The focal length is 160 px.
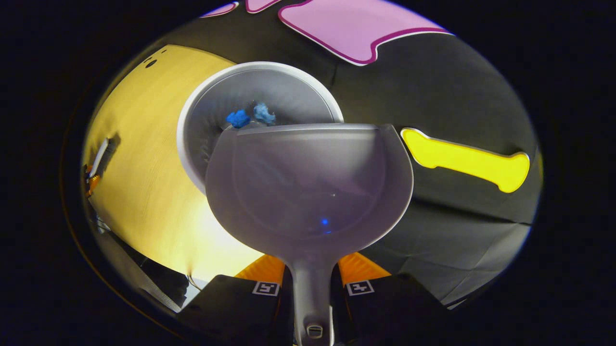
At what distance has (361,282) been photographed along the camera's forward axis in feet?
0.216

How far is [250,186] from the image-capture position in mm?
165

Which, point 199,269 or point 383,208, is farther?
point 199,269

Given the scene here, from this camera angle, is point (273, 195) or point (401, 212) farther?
point (273, 195)

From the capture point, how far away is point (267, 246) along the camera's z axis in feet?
0.383

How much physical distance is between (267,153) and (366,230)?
0.453 feet

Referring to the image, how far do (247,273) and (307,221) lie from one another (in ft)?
0.282

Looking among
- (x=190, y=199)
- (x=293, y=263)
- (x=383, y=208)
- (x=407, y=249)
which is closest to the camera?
(x=293, y=263)

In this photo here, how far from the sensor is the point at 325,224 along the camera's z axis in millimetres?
150

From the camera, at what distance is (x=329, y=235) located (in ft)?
0.461

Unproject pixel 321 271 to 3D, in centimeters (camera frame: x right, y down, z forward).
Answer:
(0.9, 7.7, 9.1)

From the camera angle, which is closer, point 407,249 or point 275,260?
point 275,260

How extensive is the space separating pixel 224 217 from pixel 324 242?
0.313 feet

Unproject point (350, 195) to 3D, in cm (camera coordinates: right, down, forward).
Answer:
(4.5, 2.3, 16.1)

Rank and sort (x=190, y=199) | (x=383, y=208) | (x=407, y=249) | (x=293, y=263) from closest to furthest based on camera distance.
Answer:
(x=293, y=263), (x=383, y=208), (x=190, y=199), (x=407, y=249)

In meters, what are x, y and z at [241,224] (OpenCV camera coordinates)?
(-0.065, 0.052, 0.131)

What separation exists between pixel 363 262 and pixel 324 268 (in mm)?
30

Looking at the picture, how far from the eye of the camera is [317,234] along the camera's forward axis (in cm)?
14.4

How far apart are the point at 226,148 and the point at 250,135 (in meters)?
0.033

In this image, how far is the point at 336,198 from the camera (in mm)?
160

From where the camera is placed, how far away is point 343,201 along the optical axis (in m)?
0.159

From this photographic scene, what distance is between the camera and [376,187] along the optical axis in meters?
0.162

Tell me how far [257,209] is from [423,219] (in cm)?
62.8
